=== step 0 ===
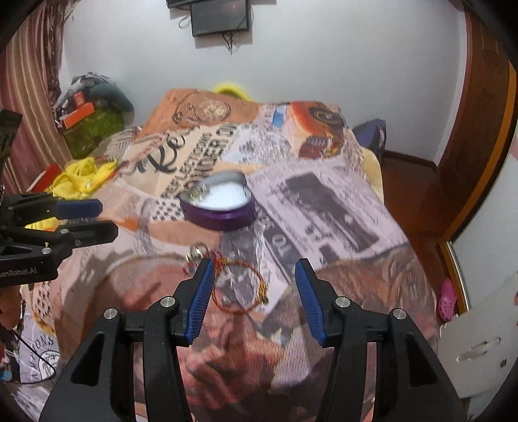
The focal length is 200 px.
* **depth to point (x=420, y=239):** 91 cm
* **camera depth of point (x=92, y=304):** 15 cm
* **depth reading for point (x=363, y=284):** 18 cm
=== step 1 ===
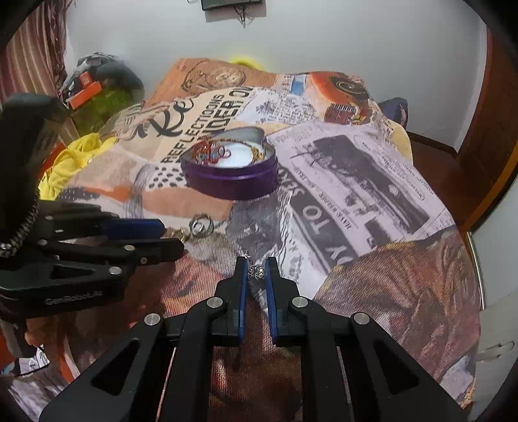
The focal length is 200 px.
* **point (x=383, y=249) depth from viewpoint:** 13 cm
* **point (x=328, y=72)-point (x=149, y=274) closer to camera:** point (x=149, y=274)
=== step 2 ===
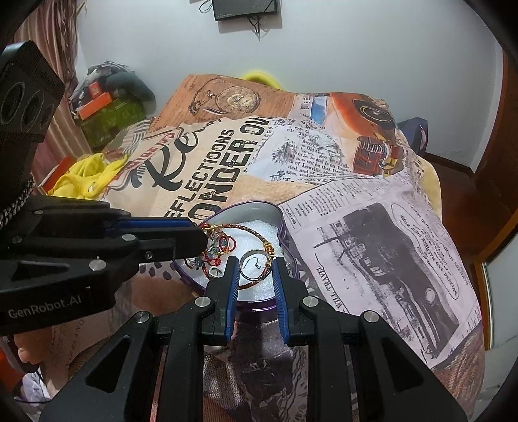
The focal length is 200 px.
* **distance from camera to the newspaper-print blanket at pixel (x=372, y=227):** 18 cm
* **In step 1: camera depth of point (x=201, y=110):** 33 cm
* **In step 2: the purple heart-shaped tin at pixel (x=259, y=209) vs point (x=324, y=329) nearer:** point (x=324, y=329)
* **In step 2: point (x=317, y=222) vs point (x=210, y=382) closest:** point (x=210, y=382)
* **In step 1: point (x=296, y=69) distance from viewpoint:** 110 cm
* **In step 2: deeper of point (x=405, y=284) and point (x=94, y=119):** point (x=94, y=119)
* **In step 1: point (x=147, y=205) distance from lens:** 19 cm
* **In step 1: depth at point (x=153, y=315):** 7 cm
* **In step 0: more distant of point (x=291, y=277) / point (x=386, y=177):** point (x=386, y=177)
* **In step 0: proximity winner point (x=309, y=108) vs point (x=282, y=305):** point (x=282, y=305)
